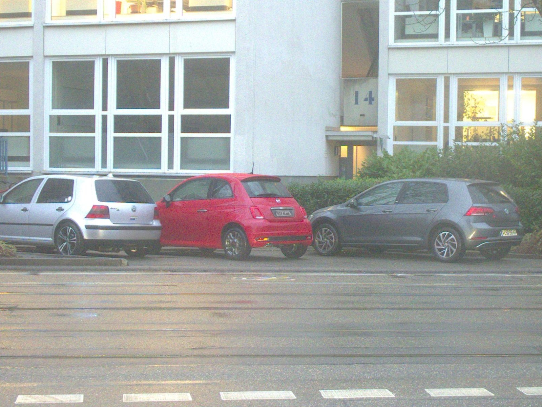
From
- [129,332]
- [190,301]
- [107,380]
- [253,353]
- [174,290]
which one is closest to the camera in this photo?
[107,380]

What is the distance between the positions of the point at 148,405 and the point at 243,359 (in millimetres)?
1831

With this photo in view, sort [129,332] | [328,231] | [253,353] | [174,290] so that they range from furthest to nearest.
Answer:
1. [328,231]
2. [174,290]
3. [129,332]
4. [253,353]

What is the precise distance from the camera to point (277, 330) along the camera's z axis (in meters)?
11.3

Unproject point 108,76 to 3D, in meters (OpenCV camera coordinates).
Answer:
(-4.05, -3.14, 28.98)

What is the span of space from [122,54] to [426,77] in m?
9.32

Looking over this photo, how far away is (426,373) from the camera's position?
922cm

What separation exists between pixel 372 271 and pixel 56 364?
378 inches

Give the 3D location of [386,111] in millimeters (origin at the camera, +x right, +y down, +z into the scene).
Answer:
(3424, -2726, 34520)

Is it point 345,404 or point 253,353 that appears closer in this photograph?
point 345,404

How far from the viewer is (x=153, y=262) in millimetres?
19317

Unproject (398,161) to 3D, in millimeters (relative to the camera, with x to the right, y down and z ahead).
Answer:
(3418, -1106, 31145)

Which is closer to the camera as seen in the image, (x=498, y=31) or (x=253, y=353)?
(x=253, y=353)

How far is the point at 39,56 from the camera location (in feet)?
96.9

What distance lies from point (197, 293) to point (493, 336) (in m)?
4.43

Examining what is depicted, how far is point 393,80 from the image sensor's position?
1322 inches

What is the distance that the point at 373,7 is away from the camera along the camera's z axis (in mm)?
35901

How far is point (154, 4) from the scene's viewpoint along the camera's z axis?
96.1 feet

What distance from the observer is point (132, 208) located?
1927cm

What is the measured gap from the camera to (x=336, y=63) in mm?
33571

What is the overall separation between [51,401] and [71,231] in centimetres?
1128

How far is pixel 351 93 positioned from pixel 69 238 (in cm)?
1730

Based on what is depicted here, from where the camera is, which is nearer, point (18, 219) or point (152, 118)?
point (18, 219)
